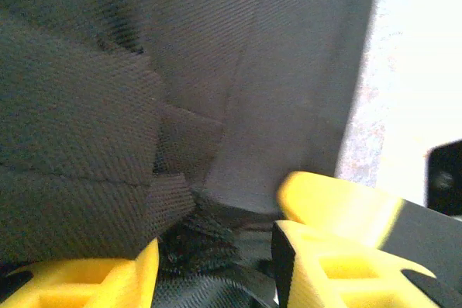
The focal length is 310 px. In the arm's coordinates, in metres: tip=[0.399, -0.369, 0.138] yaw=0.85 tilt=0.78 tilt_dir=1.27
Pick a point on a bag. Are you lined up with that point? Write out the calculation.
Bag: at (82, 116)
Spot straight below the gripper: (183, 220)
Gap right in the picture ~ -0.036 m
Gap up in the picture ~ 0.041 m
Picture right, in the arm's axes = (cos(yaw), sin(yaw)) = (cos(0.85), sin(0.85)) = (0.660, 0.751)
Picture up, in the arm's axes = (-sin(yaw), cos(yaw)) = (-0.751, 0.660)
Move = gap right * picture right + gap up * picture up = -0.036 * (0.660, 0.751) + 0.041 * (-0.751, 0.660) = (-0.055, 0.000) m
Target = tip + move = (0.399, -0.369) + (-0.055, 0.000) = (0.344, -0.369) m
Length of the move = sqrt((-0.055)**2 + 0.000**2) = 0.055 m
Lined up (within 0.02 m)? 0.055 >= 0.02, so no
